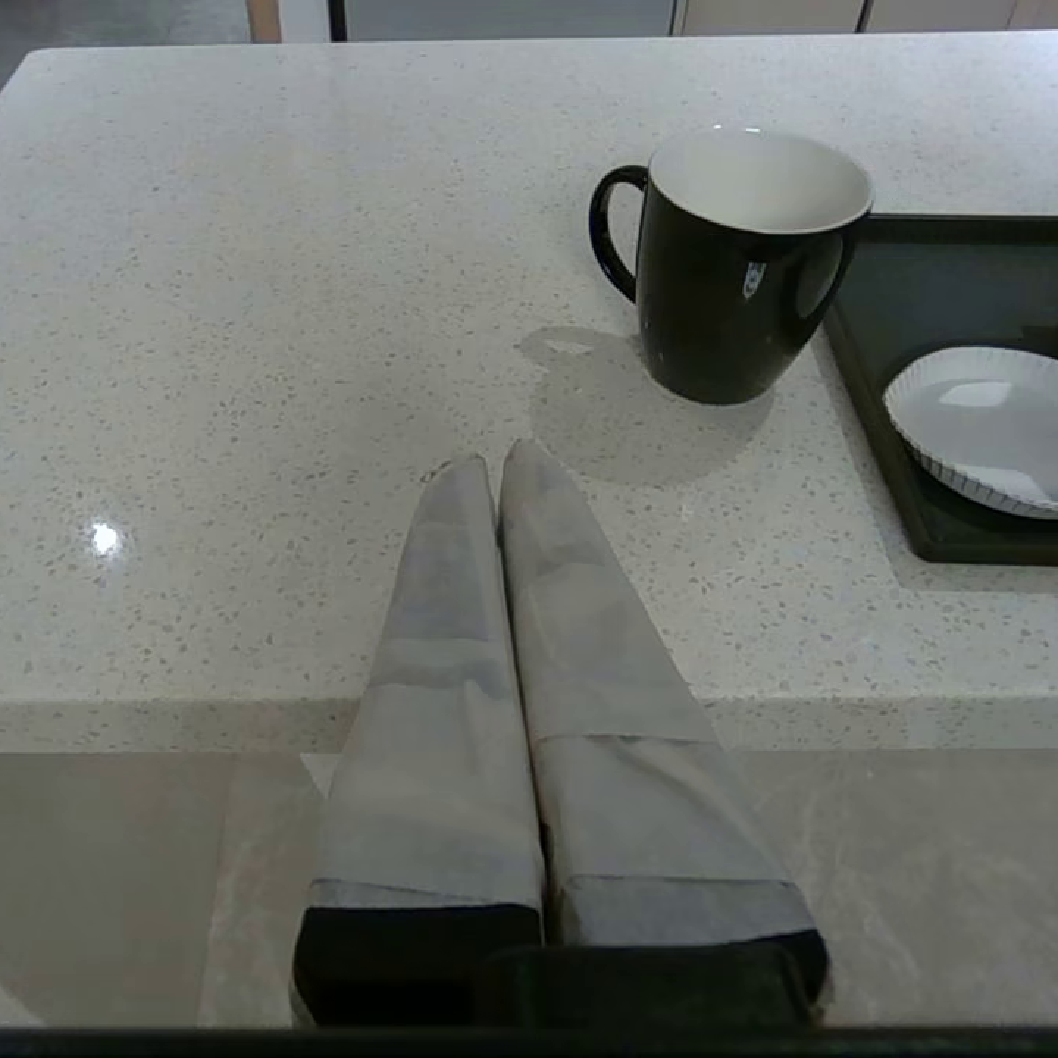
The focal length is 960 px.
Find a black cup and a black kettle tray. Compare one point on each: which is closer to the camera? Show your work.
Black cup: at (741, 310), depth ≈ 39.1 cm
Black kettle tray: at (964, 281), depth ≈ 49.7 cm
Depths: 39.1 < 49.7
Closer: black cup
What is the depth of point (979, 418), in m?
0.43
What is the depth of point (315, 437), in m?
0.44
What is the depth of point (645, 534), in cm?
39.3
